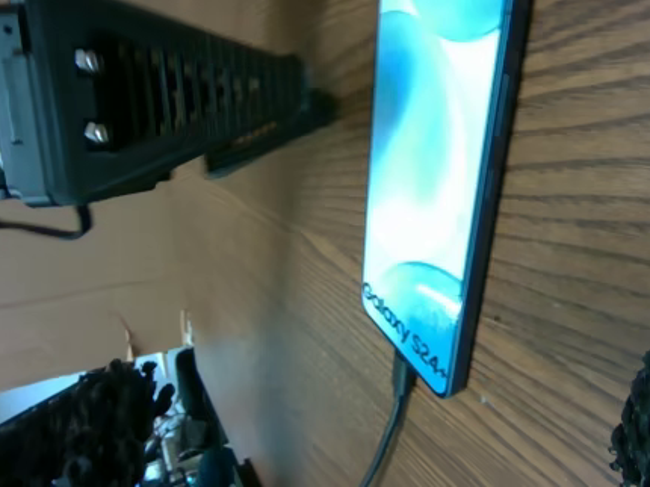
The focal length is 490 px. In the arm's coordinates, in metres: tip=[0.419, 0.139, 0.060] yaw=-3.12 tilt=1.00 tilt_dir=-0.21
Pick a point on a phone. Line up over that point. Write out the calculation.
Phone: pixel (455, 8)
Going straight down, the gripper lands at: (613, 309)
Gap right in the image: about -0.060 m
Gap up in the image: about 0.083 m
Image right, in the arm's axes = (cos(yaw), sin(yaw)) = (cos(-3.12), sin(-3.12)) = (-1.000, -0.022)
Image up, in the arm's axes = (-sin(yaw), cos(yaw)) = (0.022, -1.000)
Move = gap right * image right + gap up * image up = -0.060 * (-1.000, -0.022) + 0.083 * (0.022, -1.000) = (0.062, -0.082) m
New position = tip + move = (0.419, 0.139) + (0.062, -0.082) = (0.481, 0.057) m
Distance to move = sqrt(0.062^2 + (-0.082)^2) = 0.103 m
Lined up already (within 0.02 m)? 0.103 >= 0.02, so no
